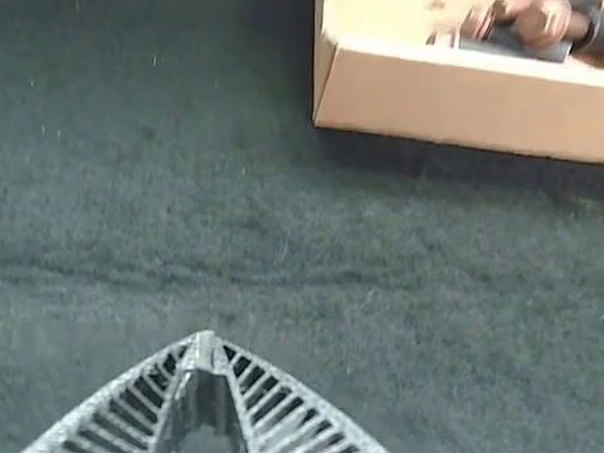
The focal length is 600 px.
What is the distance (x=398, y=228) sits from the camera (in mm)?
200

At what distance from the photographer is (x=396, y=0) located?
0.865ft

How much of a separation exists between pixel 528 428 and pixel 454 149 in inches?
3.91

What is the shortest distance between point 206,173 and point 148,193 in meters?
0.02

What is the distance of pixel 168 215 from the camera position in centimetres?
18.2

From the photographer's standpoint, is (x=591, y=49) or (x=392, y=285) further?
(x=591, y=49)

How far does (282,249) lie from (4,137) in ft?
0.30

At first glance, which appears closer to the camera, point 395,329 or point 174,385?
point 174,385

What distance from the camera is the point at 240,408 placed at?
0.10 m

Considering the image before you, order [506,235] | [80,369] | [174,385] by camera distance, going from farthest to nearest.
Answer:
[506,235] → [80,369] → [174,385]

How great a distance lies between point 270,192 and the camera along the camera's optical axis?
0.20 m

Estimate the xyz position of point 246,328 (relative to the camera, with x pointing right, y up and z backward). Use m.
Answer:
(-0.016, -0.029, -0.168)

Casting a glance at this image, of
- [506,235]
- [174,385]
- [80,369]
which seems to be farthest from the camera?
[506,235]

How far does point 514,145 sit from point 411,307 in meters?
0.08

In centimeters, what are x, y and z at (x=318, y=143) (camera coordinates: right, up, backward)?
(0.5, 2.9, -21.2)

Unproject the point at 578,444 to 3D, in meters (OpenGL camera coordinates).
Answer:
(0.078, -0.062, -0.176)

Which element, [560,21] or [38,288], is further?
[560,21]

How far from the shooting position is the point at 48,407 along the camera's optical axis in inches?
5.70

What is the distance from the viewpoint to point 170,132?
0.20m

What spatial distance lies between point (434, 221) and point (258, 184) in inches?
2.35

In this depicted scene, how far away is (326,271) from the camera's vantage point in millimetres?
185

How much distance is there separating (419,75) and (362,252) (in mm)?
63

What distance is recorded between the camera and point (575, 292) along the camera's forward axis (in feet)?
0.66
